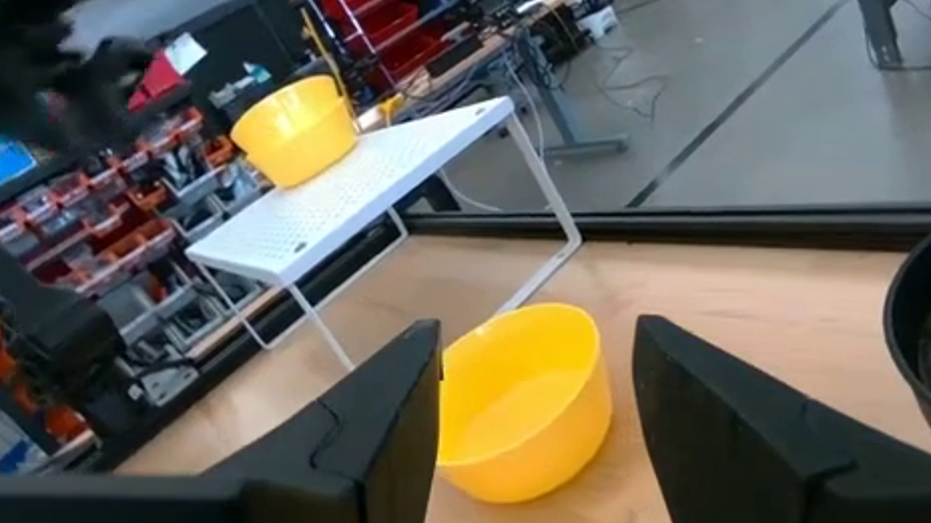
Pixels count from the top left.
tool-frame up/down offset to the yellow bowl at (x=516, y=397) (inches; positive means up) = -7
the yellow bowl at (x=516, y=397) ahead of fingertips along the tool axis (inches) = 9
